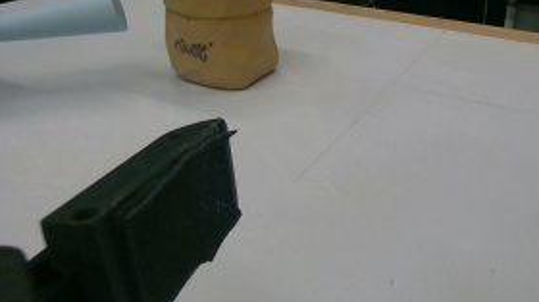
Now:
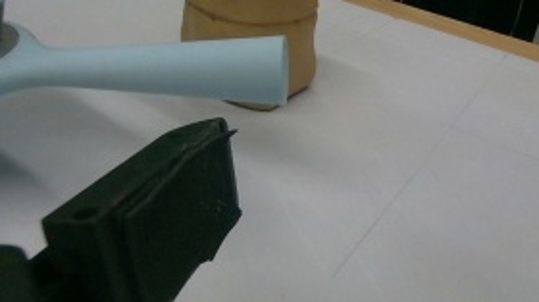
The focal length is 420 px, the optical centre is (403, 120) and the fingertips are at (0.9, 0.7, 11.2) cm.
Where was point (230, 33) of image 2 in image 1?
[203, 28]
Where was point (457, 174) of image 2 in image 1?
[395, 114]
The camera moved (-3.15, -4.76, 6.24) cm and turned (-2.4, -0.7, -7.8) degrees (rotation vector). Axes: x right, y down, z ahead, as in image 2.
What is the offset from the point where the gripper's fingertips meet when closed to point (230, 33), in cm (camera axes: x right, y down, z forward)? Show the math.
In image 1: (203, 28)
Lens distortion: small
With the camera's turn undone = (203, 28) rotated by (2.4, 0.7, 7.8) degrees = (223, -16)
Disparity in y = -16 - 33 = -49 px
Pixels from centre = -16 - 120 = -136 px
Depth = (focal length · move down - pixels from centre · move ahead) / disparity = (420 · (-4.76) - (-136) · 6.24) / (-49) = (-1999.2 - (-848.64)) / (-49) = -1150.56 / (-49) = 23.5 cm
Right of the camera = (x - centre x) · depth / focal length = (230 - 403) · 23.5 / 420 = -9.7 cm
Down from the camera = (y - centre y) · depth / focal length = (33 - 120) · 23.5 / 420 = -4.9 cm
From the fingertips = (right, down, depth) - fingertips = (-9.7, -4.9, 23.5) - (0.9, 0.7, 11.2) = (-10.6, -5.6, 12.3) cm
Between the fingers? no
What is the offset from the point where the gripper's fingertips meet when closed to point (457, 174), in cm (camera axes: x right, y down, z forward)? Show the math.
In image 1: (395, 114)
Lens distortion: small
With the camera's turn undone = (395, 114) rotated by (2.4, 0.7, 7.8) degrees = (402, 96)
Disparity in y = 96 - 174 = -78 px
Pixels from centre = 96 - 120 = -24 px
Depth = (focal length · move down - pixels from centre · move ahead) / disparity = (420 · (-4.76) - (-24) · 6.24) / (-78) = (-1999.2 - (-149.76)) / (-78) = -1849.44 / (-78) = 23.7 cm
Right of the camera = (x - centre x) · depth / focal length = (457 - 403) · 23.7 / 420 = 3.0 cm
Down from the camera = (y - centre y) · depth / focal length = (174 - 120) · 23.7 / 420 = 3.0 cm
From the fingertips = (right, down, depth) - fingertips = (3.0, 3.0, 23.7) - (0.9, 0.7, 11.2) = (2.1, 2.3, 12.5) cm
Between the fingers? no
